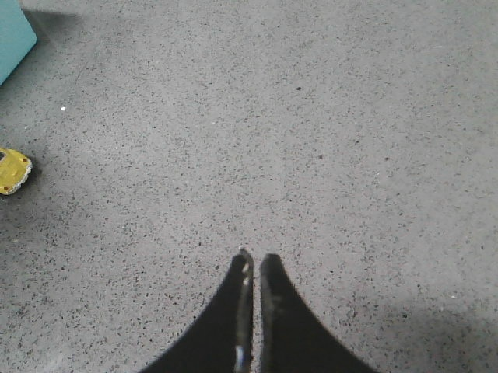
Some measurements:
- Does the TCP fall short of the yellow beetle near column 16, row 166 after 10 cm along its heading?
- Yes
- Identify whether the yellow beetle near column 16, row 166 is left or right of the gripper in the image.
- Left
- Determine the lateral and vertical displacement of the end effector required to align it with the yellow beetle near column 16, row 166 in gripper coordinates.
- 22.9 cm to the left; 5.2 cm down
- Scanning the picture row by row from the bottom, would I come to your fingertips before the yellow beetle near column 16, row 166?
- Yes
